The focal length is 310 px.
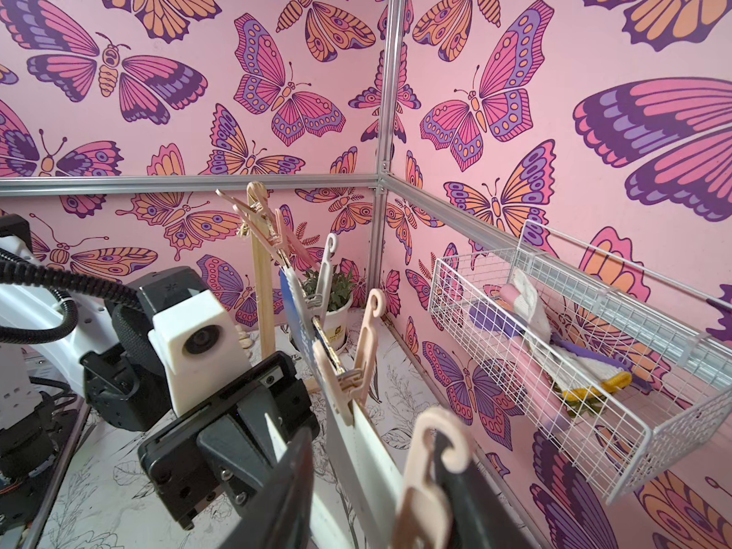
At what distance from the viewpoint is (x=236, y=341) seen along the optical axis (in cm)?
18.7

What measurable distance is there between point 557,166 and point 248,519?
51.5 centimetres

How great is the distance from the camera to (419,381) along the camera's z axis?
773 mm

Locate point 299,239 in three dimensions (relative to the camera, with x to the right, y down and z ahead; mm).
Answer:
(-192, -97, 900)

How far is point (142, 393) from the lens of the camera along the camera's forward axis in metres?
0.266

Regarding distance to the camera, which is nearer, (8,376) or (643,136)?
(643,136)

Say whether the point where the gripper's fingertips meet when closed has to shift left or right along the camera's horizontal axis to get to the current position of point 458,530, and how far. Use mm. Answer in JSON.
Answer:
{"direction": "right", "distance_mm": 18}

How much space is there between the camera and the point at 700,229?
307 millimetres

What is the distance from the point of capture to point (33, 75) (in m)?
0.576

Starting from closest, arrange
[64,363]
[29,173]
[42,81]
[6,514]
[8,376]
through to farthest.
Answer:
[64,363] < [8,376] < [6,514] < [42,81] < [29,173]

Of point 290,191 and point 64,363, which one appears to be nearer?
point 64,363

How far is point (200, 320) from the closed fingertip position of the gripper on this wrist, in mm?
112

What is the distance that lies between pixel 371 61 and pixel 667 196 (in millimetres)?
690

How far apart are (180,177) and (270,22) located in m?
0.376

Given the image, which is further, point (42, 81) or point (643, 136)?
point (42, 81)

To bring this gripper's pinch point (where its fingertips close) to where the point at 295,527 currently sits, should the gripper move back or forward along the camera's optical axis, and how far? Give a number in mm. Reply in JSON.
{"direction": "back", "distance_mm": 17}

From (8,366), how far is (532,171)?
2.602 feet

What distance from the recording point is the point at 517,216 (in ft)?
1.668

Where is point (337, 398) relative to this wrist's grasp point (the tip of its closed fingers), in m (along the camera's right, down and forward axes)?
(-0.018, 0.011, 0.065)

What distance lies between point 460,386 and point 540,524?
0.817 ft

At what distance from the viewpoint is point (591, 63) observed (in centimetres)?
38.0

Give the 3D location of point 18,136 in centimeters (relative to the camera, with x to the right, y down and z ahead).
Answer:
(-66.4, -24.6, 60.1)

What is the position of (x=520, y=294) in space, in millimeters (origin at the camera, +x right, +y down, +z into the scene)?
(219, 26, 431)

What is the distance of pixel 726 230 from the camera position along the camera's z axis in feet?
0.955

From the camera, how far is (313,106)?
76.7 cm

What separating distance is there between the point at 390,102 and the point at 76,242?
2.639 ft

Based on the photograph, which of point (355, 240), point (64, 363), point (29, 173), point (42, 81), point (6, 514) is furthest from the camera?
point (355, 240)
